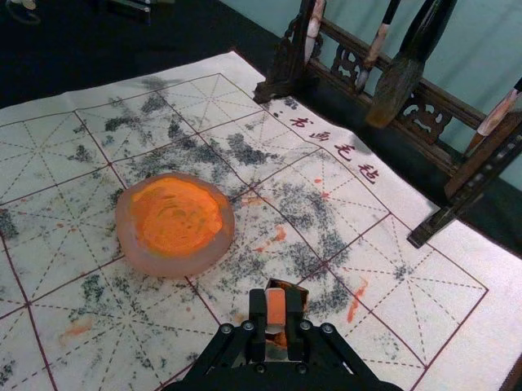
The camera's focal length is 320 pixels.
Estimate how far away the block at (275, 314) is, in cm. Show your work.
Real span ≈ 2.1 cm
Edge pixels: (275, 287), (276, 333)
Span in the image = √((276 - 275)² + (333 - 287)²) = 46 px
Distance from the camera = focal length × real span / span in the image = 320 × 2.1 / 46 = 14.6 cm
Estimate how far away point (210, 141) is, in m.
0.354
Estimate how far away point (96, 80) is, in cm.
40.2
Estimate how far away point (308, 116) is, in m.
0.407
